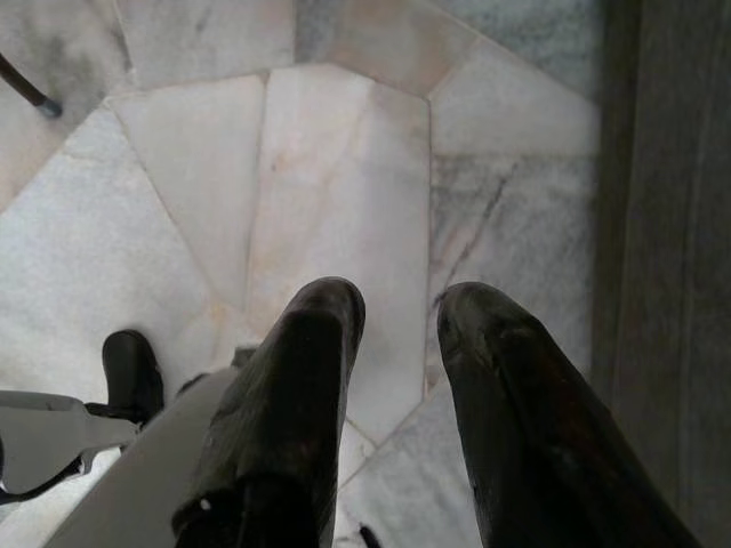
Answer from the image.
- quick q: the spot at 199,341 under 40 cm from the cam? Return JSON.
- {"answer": false}
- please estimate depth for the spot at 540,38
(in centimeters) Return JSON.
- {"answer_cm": 63.1}
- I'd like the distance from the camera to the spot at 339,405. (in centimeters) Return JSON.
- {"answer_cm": 6.2}
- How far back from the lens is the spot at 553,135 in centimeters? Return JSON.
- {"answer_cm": 62.4}
